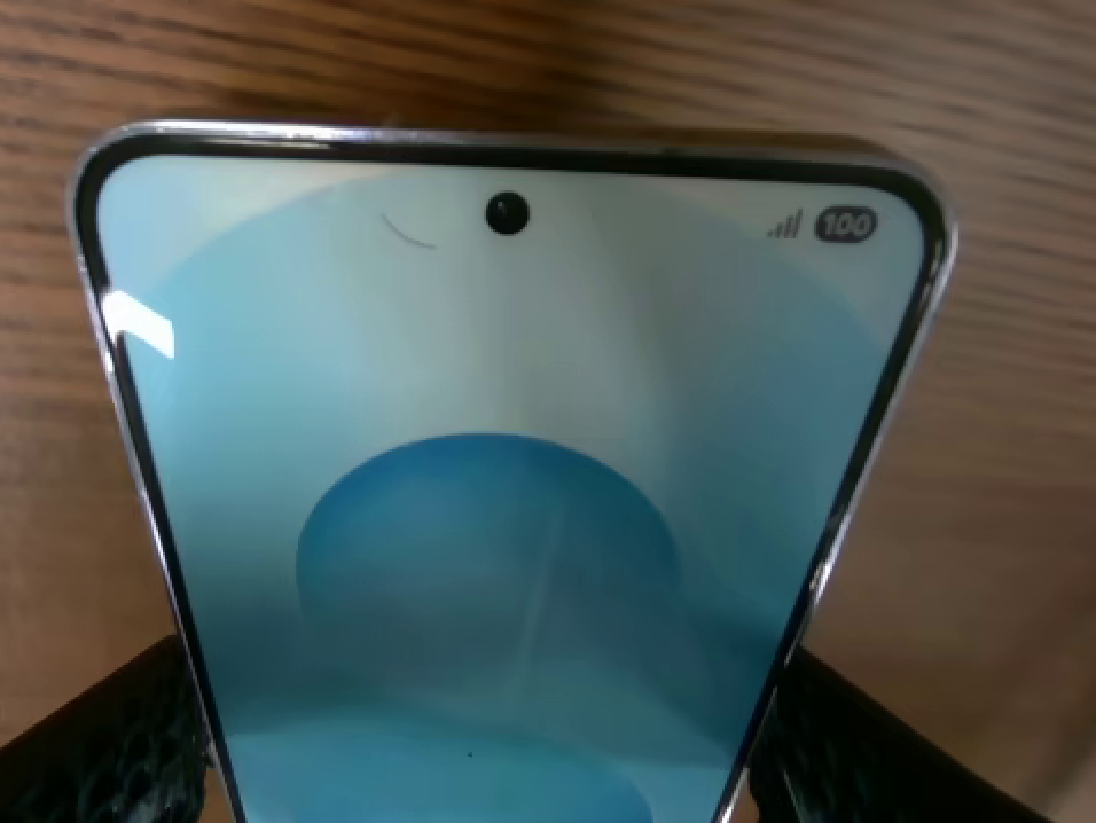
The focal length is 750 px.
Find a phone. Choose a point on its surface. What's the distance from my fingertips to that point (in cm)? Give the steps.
Where the fingertips would meet: at (475, 677), depth ≈ 9.5 cm
Phone: at (505, 363), depth ≈ 6.4 cm
Ahead = object depth − fingertip depth = 6.4 − 9.5 = -3.1 cm
Right of the fingertips ≈ 0.3 cm
Down from the fingertips ≈ -3.8 cm
Straight-line distance = √(ahead² + right² + down²) = √((-3.1)² + 0.3² + (-3.8)²) = 4.9 cm
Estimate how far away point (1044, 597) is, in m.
0.151
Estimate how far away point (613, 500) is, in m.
0.072
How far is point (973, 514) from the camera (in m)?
0.131
